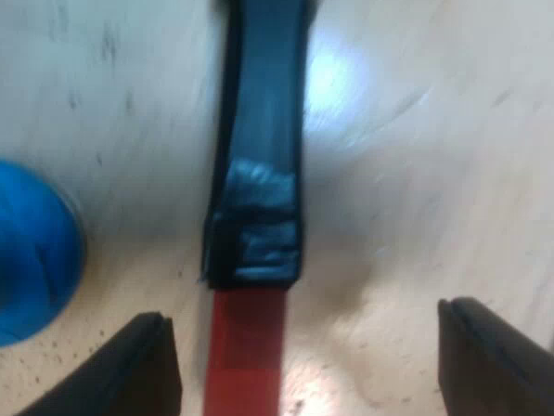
[INFO] d_depth(the table @ (448, 150), the dark handle @ (262, 121)): 3.4 centimeters
[INFO] estimated depth of the blue tamper @ (20, 252): 14.1 centimeters
[INFO] relative depth the spot at (174, 193) wrt the spot at (238, 162): 2.8 centimeters
[INFO] the spot at (154, 4) distance to camera: 15.6 centimeters
